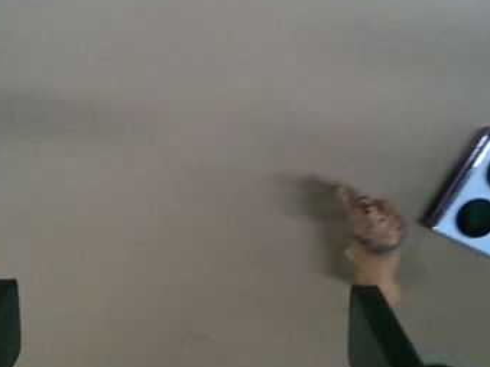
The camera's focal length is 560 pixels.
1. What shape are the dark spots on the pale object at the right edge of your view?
The dark spots look round.
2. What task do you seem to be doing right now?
Reaching to grasp a small object
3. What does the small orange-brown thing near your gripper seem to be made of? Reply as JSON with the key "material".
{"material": "plastic"}
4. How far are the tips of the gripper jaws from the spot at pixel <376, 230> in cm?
21.3cm.
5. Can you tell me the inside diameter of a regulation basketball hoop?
18 inches (about 46 cm)
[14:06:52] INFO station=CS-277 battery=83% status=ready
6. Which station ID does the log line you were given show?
CS-277
